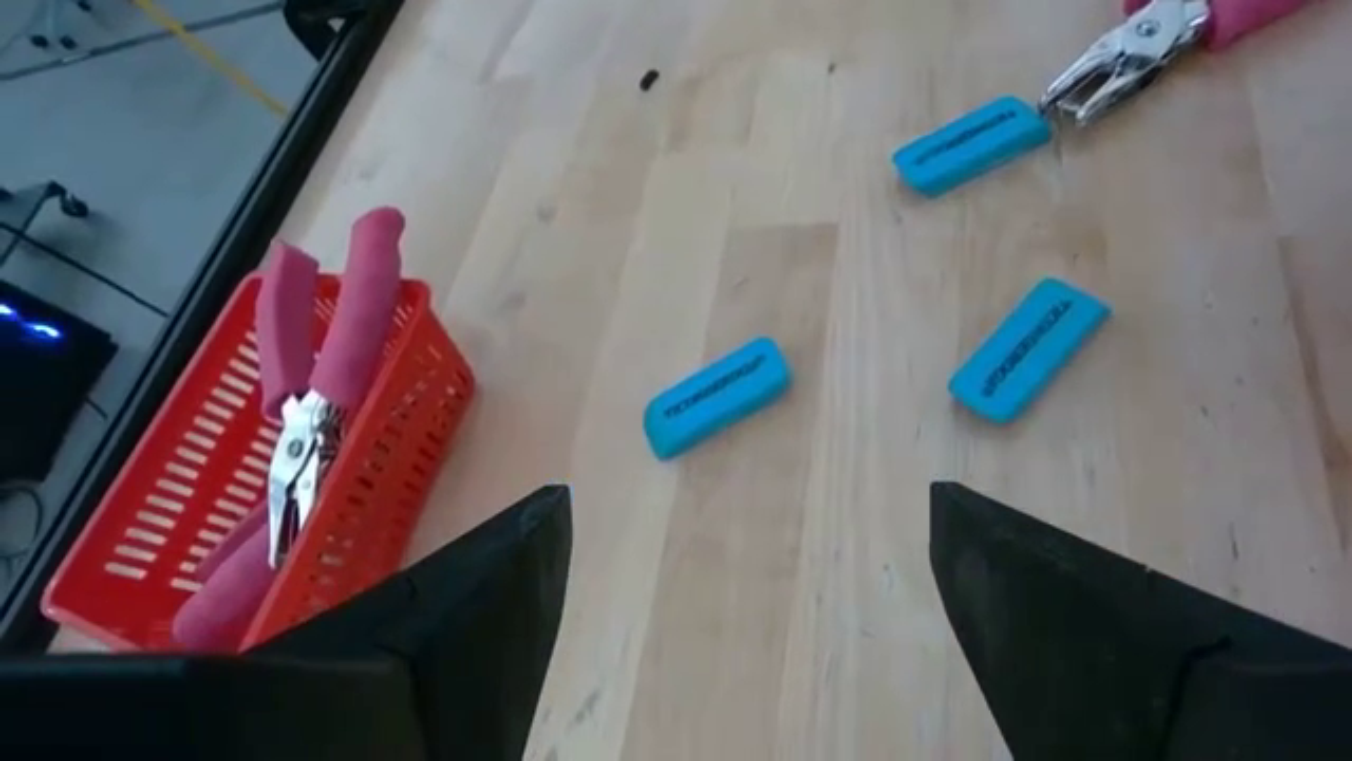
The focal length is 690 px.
Width of the blue eraser at (1010,368) please. Reply in plain English.
Close to 2.2 cm.
How long does the light-blue block at (1002,130) measure from end to end? Reply in plain English.
Estimated 5.4 cm.
please estimate depth for the light-blue block at (1002,130)
Reply in plain English.
Roughly 25.5 cm.
How far would I have to move to get from the tool basket at (191,485) to the blue eraser at (1010,368) in a straight line? Reply in plain English.
31.9 cm
